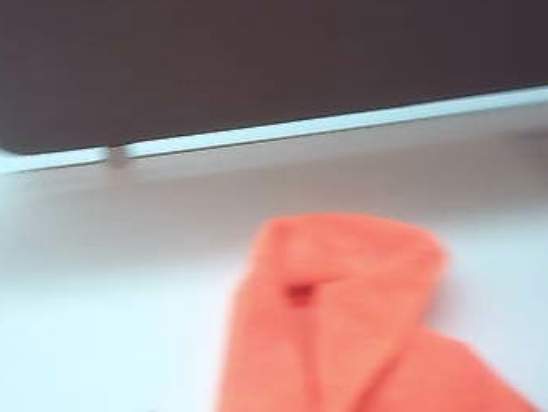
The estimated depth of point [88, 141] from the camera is 53.7 cm.
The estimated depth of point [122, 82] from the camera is 51.0 cm.
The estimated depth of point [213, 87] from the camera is 53.4 cm.
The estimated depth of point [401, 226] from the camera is 46.5 cm.
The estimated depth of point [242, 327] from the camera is 41.2 cm.
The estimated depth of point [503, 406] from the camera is 37.3 cm.
